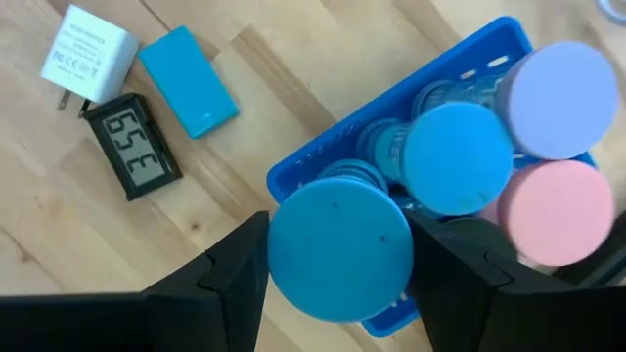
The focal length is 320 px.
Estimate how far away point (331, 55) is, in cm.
21.6
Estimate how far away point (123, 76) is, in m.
0.206
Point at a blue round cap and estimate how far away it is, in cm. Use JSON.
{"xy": [339, 248], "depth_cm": 9.4}
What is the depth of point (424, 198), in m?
0.125
